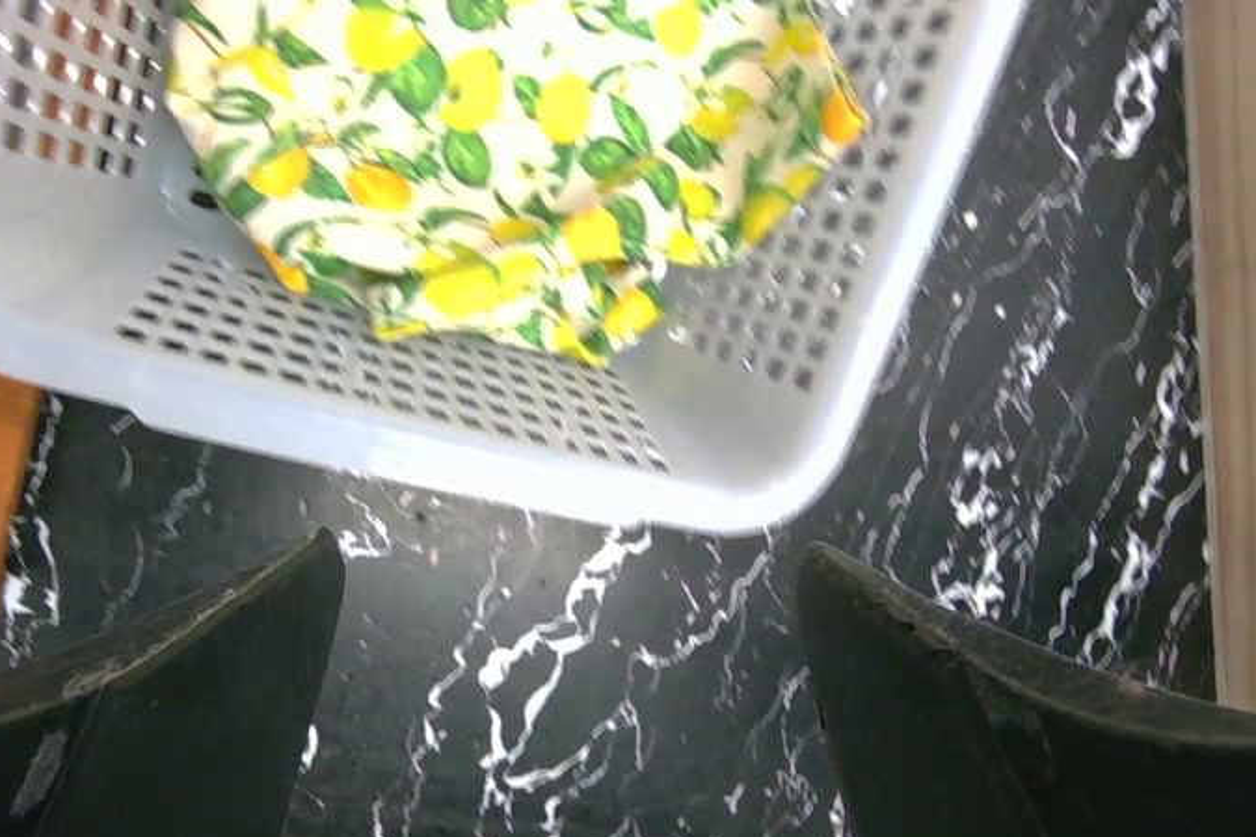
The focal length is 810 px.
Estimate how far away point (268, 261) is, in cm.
27.8
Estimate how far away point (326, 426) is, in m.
0.207
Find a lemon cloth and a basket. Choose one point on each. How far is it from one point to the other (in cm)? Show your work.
Lemon cloth: pixel (471, 153), depth ≈ 28.4 cm
Basket: pixel (60, 255), depth ≈ 21.5 cm
Gap in the image plane ≈ 11.5 cm
Depth gap = 28.4 − 21.5 = 6.9 cm
Distance = √(gap in the image plane² + depth gap²) = √(11.5² + 6.9²) = 13.4 cm
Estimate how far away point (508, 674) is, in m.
0.369
